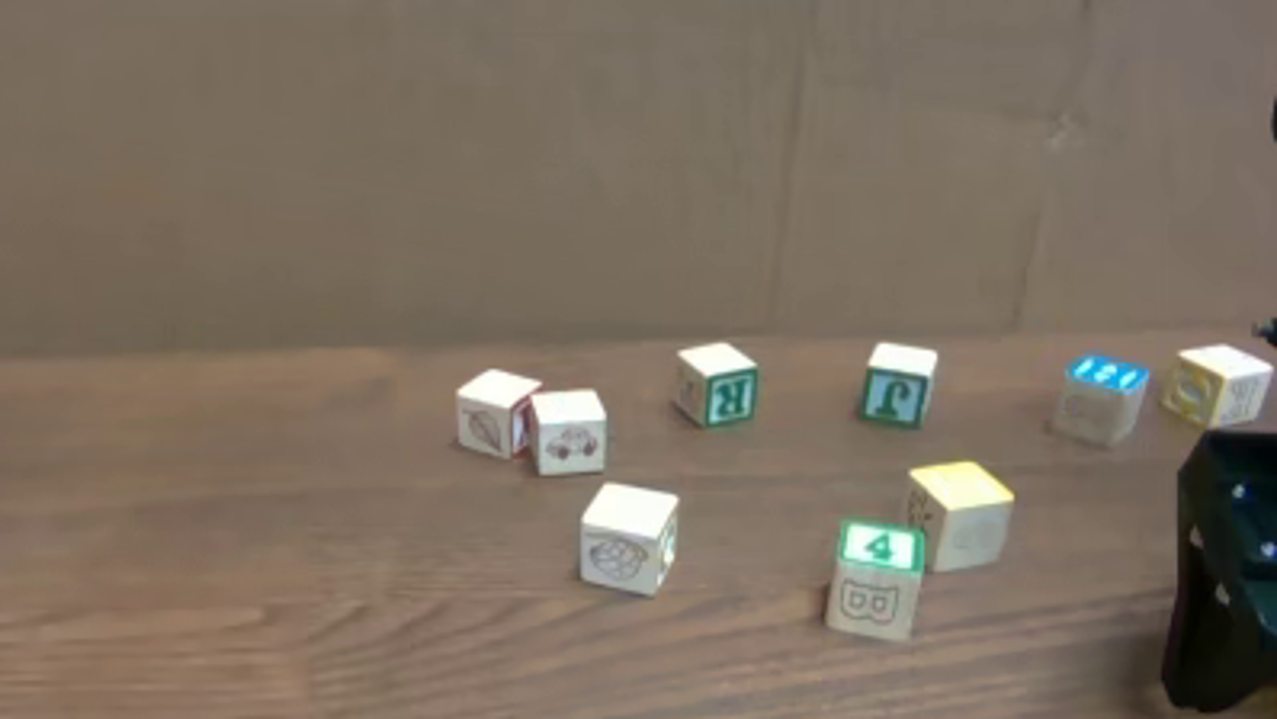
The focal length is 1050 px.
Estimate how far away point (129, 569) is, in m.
0.422
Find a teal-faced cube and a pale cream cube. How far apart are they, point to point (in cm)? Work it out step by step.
Teal-faced cube: pixel (717, 373), depth ~ 50.5 cm
Pale cream cube: pixel (630, 515), depth ~ 39.5 cm
Difference across the image ~ 8.5 cm
Depth difference = 50.5 - 39.5 = 11.0 cm
Straight-line distance = sqrt(difference across the image**2 + depth difference**2) = sqrt(8.5**2 + 11.0**2) = 13.9 cm
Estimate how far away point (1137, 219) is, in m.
0.592
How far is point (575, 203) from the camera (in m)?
0.591
